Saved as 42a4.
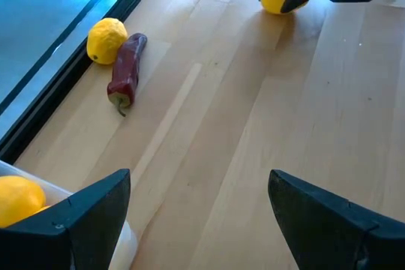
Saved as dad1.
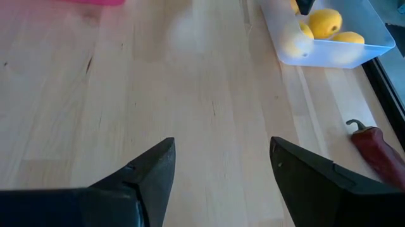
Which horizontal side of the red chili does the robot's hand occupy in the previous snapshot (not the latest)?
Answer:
right
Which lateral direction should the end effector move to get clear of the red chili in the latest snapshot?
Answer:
left
